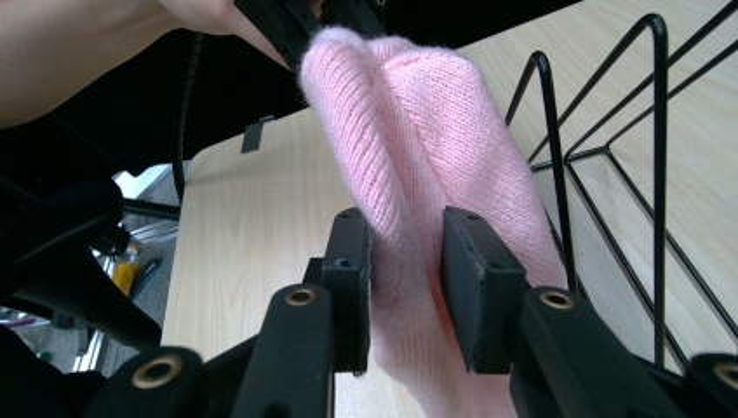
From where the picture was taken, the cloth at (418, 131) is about 131 millimeters away.
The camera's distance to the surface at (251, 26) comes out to 215 millimeters.
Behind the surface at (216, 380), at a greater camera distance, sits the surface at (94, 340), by 1221 millimeters.
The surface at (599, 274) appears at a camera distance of 244 millimeters.
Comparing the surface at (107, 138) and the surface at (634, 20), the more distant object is the surface at (107, 138).
